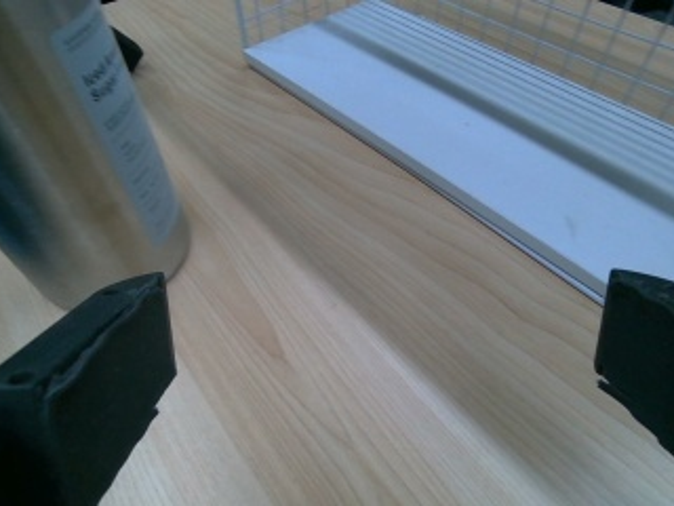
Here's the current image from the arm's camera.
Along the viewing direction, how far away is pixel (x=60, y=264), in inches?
about 8.3 inches
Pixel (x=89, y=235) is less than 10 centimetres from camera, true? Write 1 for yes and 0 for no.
0
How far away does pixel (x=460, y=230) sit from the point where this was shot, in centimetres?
about 26.8 centimetres
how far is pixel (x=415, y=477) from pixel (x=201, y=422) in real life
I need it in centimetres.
about 9.5 centimetres
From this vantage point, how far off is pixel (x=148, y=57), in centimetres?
about 41.0 centimetres
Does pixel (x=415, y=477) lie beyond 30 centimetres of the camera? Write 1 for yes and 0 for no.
0
